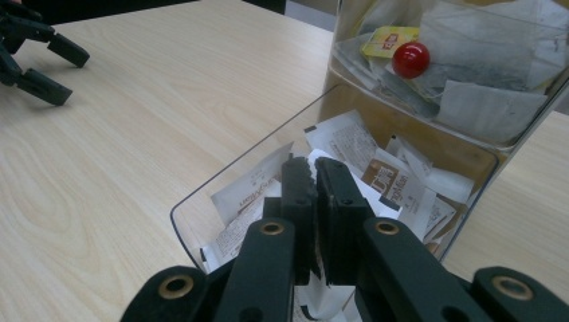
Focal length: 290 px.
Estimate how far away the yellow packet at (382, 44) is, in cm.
15.1
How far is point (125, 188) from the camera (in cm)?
23.9
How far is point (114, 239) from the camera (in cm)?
20.5
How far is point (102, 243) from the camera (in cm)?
20.2
